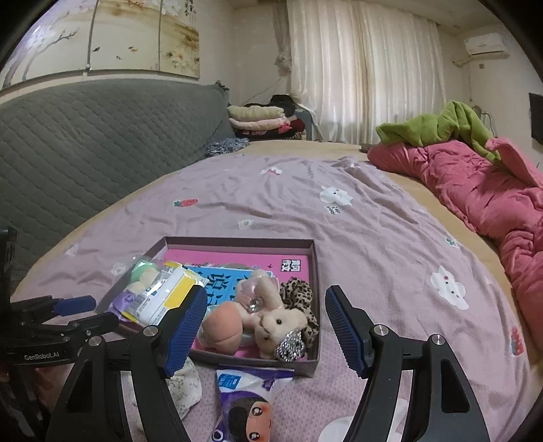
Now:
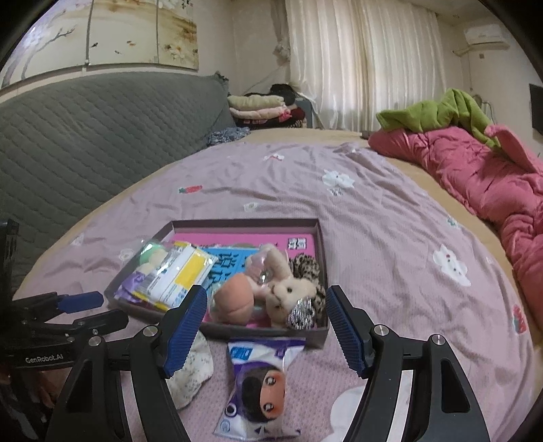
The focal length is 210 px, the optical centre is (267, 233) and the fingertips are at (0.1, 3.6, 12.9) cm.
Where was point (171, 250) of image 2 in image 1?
[162, 271]
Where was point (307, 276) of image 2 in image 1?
[298, 305]
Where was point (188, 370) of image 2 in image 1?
[176, 395]
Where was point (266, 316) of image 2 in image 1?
[255, 345]
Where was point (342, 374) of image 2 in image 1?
[331, 404]
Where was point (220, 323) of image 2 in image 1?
[208, 349]
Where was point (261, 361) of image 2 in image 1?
[248, 392]
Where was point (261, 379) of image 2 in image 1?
[247, 409]
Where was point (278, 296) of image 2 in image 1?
[266, 329]
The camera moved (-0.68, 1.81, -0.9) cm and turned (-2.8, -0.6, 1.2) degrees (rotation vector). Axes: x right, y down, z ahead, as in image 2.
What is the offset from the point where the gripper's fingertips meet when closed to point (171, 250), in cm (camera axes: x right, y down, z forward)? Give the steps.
Match in image 1: (162, 271)
Lens distortion: too large to triangulate
Estimated depth: about 27.6 cm
Right of the camera: about -13.7 cm
Down from the camera: about 2.5 cm
Offset = (right, down, depth) - fingertips = (-13.7, 2.5, 27.6) - (0.1, 3.6, 12.9) = (-13.8, -1.1, 14.7) cm
Between the fingers? no
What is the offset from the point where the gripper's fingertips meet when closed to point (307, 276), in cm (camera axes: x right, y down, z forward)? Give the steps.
Match in image 1: (298, 305)
Lens distortion: too large to triangulate
Estimated depth: about 22.5 cm
Right of the camera = (x - centre x) * depth / focal length = (307 - 267) * 22.5 / 210 = 4.3 cm
Down from the camera = (y - centre y) * depth / focal length = (276 - 233) * 22.5 / 210 = 4.6 cm
Offset = (right, down, depth) - fingertips = (4.3, 4.6, 22.5) - (0.1, 3.6, 12.9) = (4.2, 1.0, 9.6) cm
Between the fingers? no
